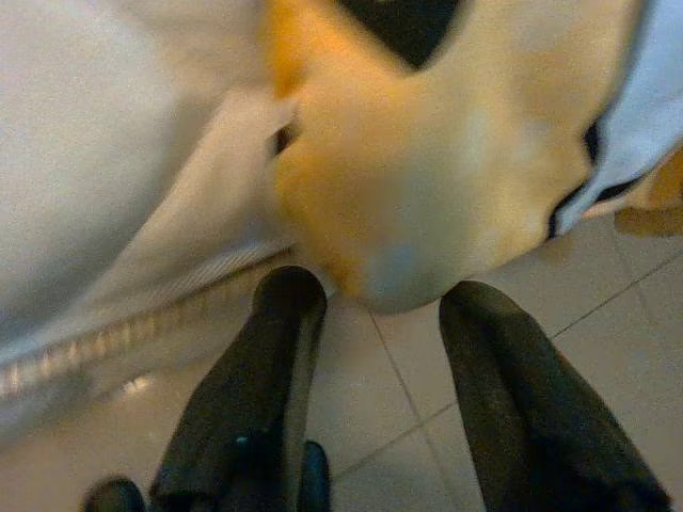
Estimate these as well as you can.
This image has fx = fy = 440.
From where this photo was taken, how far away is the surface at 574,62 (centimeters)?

6.9 cm.

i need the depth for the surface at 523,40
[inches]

2.5 in.

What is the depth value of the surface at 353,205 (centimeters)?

6.7 cm.

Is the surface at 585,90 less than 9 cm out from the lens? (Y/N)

Y.

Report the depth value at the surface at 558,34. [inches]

2.5 in.

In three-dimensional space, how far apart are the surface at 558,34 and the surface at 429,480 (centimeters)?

67.6 cm.

